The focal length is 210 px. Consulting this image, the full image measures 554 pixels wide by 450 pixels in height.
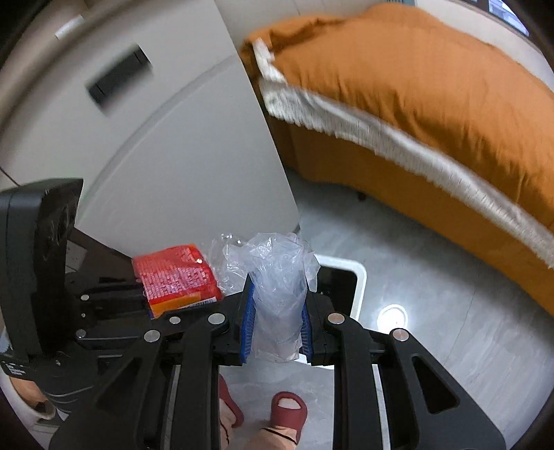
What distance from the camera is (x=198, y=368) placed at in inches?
1.91

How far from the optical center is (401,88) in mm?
290

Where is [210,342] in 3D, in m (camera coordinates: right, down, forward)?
(-0.021, 0.038, 0.061)

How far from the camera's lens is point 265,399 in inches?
20.96

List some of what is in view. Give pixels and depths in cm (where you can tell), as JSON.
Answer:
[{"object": "white-rimmed bin", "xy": [359, 277], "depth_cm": 36.9}, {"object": "crumpled clear plastic bag", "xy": [277, 290]}, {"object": "grey floor", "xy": [432, 345], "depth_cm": 46.9}]

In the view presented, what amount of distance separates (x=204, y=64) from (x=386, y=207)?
76.5cm

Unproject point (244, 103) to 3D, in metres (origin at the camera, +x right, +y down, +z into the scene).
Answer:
(-0.049, -0.201, 0.302)

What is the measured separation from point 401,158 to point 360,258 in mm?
408

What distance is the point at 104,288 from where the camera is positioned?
11.0 cm

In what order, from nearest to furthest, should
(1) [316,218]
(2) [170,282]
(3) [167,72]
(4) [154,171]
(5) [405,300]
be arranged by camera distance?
1. (2) [170,282]
2. (3) [167,72]
3. (4) [154,171]
4. (5) [405,300]
5. (1) [316,218]

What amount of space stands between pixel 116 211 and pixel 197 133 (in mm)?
153

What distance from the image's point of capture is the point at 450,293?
0.526 meters

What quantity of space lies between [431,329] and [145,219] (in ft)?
2.673

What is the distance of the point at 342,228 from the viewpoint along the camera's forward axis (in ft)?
2.485

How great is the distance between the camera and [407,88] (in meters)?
0.287

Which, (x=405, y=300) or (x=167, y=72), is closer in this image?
(x=167, y=72)

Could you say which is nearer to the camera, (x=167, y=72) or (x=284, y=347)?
(x=284, y=347)

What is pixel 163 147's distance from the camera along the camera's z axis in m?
0.233
